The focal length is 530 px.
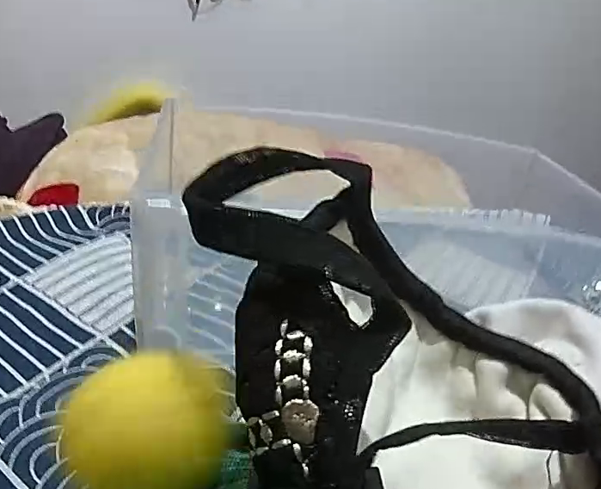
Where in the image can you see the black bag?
(307, 398)

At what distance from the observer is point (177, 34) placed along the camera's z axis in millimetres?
1437

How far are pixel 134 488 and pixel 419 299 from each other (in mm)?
98

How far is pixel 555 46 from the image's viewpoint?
5.530 ft

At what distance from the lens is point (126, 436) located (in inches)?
4.68

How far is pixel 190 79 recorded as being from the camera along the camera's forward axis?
150.5cm

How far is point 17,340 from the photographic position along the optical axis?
0.210 m

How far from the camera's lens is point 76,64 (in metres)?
1.400

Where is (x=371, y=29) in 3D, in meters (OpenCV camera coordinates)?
(0.212, -0.679, 1.554)

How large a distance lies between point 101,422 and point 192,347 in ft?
0.254

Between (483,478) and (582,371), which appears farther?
(582,371)

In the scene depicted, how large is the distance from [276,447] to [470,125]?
182.4 cm

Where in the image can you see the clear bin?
(490, 182)

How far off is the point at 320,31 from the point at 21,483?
61.72 inches

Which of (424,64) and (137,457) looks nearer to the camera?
(137,457)

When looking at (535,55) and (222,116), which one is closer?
(222,116)

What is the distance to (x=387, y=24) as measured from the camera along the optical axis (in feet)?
5.101

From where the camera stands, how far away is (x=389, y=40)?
157.7 cm

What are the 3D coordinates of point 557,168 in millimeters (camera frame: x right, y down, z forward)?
(171, -58, 328)
